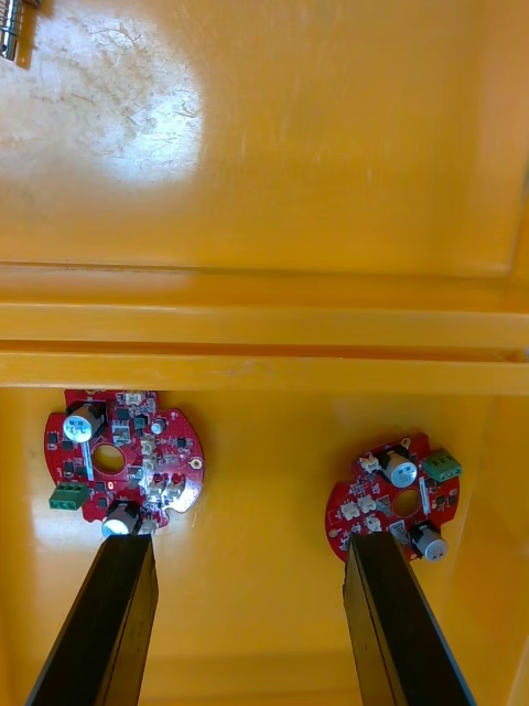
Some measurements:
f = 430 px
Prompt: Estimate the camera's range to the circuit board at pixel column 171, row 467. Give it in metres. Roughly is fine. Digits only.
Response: 0.24

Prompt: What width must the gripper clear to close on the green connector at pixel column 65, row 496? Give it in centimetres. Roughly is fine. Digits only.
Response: 2

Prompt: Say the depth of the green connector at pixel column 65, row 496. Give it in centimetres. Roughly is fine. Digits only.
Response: 24

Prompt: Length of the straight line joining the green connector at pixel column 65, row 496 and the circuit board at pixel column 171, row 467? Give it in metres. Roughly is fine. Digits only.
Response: 0.06

